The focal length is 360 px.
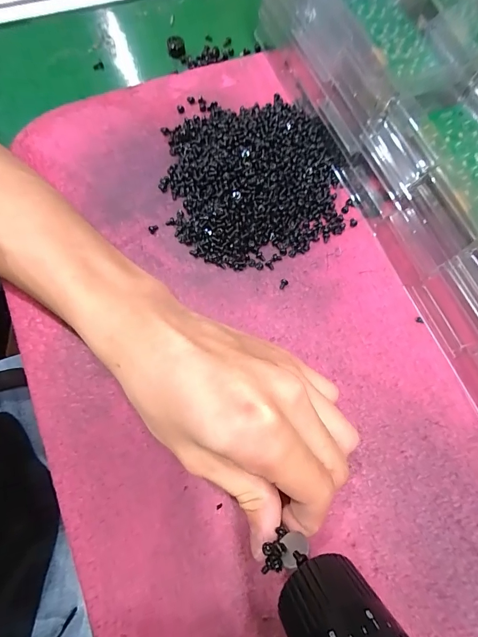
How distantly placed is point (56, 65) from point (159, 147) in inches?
5.13

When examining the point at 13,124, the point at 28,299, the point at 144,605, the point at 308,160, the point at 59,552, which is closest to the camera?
the point at 144,605

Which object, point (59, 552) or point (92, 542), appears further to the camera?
point (59, 552)

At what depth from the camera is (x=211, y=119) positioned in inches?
10.55

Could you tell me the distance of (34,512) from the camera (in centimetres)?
37.2

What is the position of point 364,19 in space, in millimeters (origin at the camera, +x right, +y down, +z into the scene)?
(88, -209, 248)

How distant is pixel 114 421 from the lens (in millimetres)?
210

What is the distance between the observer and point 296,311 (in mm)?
234

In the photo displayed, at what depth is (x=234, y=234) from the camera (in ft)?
0.79

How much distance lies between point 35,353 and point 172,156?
165 millimetres

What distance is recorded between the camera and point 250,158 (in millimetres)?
245

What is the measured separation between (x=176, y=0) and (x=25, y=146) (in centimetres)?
18.9

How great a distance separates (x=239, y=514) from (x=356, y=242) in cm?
18.8

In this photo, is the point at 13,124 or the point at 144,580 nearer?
the point at 144,580

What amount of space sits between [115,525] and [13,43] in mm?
383

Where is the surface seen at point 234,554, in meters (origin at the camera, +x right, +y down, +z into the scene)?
(-0.002, 0.126, 0.194)

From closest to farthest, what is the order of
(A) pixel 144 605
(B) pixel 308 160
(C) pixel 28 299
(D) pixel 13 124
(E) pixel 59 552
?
(A) pixel 144 605
(C) pixel 28 299
(B) pixel 308 160
(D) pixel 13 124
(E) pixel 59 552

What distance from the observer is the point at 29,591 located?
35.4 cm

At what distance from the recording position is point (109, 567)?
0.19 m

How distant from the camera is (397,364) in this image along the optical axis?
22.7 centimetres

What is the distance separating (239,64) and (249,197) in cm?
13.2

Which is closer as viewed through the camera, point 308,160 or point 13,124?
point 308,160

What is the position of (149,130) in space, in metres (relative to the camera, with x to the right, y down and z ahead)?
(-0.067, -0.141, 0.267)
